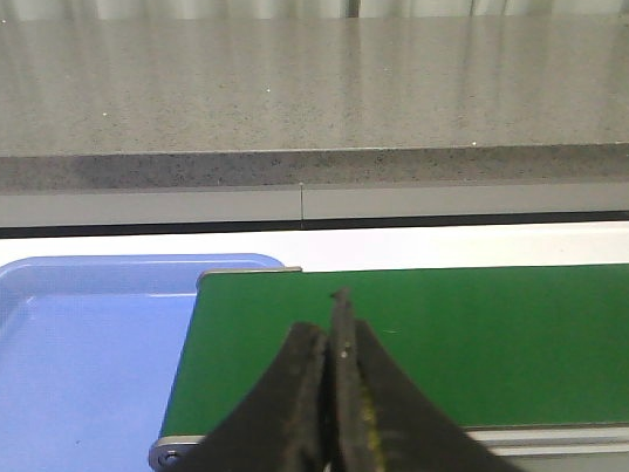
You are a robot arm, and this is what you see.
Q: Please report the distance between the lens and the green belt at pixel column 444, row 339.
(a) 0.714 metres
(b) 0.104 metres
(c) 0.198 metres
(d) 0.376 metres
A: d
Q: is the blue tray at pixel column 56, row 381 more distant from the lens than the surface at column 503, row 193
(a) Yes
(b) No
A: b
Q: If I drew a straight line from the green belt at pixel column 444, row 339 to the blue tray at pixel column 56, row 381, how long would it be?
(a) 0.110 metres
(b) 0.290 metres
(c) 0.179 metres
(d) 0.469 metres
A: b
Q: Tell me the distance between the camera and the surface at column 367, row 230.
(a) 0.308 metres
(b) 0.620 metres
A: b
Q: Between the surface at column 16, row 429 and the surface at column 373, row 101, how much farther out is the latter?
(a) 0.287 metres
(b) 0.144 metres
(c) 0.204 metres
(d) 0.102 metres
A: a
